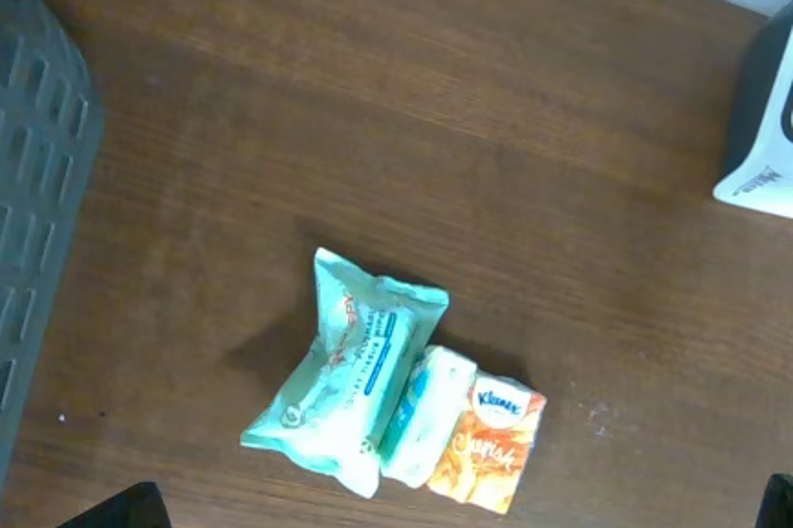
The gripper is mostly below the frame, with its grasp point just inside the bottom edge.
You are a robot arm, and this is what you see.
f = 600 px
The straight-line distance between the gripper tips and the mint wipes pack at column 323, row 422 is 23.9 cm.
